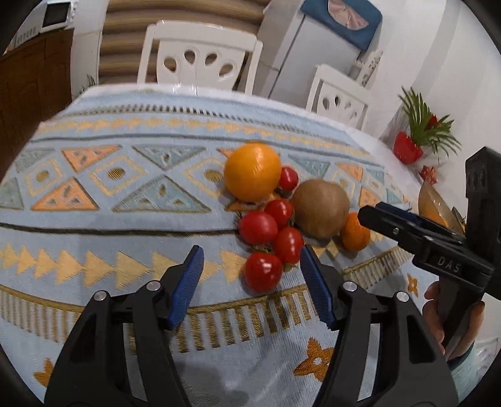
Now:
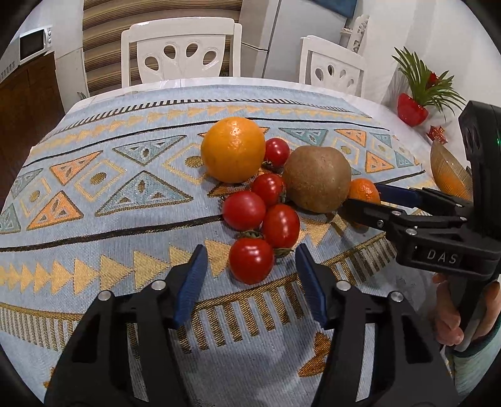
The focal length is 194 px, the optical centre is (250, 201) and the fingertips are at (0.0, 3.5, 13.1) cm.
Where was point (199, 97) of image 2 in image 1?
[217, 111]
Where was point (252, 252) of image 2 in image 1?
[266, 264]
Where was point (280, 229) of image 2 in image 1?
[288, 247]
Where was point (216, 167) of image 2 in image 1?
[239, 186]
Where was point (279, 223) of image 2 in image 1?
[288, 242]
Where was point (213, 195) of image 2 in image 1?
[229, 210]
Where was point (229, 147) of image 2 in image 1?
[254, 171]
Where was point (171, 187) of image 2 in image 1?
[191, 196]
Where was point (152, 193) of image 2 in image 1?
[173, 199]
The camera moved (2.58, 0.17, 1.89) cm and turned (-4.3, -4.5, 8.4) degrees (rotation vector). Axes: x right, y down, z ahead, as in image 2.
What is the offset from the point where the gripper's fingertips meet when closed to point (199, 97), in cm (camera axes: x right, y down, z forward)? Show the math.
In image 1: (217, 111)
Lens distortion: too large to triangulate
Estimated depth ≈ 27.4 cm
Right of the camera ≈ -8.3 cm
Down from the camera ≈ -16.8 cm
From the fingertips = (right, down, depth) − fingertips = (-8.3, -16.8, 27.4) − (0.0, 3.5, 13.1) = (-8.3, -20.3, 14.3) cm
Would closing now pinch that exact spot? no
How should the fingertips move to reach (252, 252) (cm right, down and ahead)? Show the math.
In image 1: (266, 264)
Lens distortion: small
Corrected for the turn = (266, 264) rotated by (4.3, 4.5, -8.4) degrees = (289, 245)
Parallax in x = 289 − 252 = 37 px
Pixels from centre = 289 − 250 = 39 px
Depth = (focal length × move right − pixels from centre × move ahead) / parallax = (194 × 2.58 − 39 × 1.89) / 37 = (500.52 − 73.71) / 37 = 426.81 / 37 = 11.5 cm
Right of the camera = (x − centre x) × depth / focal length = (252 − 250) × 11.5 / 194 = 0.1 cm
Down from the camera = (y − centre y) × depth / focal length = (252 − 201) × 11.5 / 194 = 3.0 cm
From the fingertips = (right, down, depth) − fingertips = (0.1, 3.0, 11.5) − (0.0, 3.5, 13.1) = (0.1, -0.5, -1.6) cm
Would closing now pinch that exact spot? yes
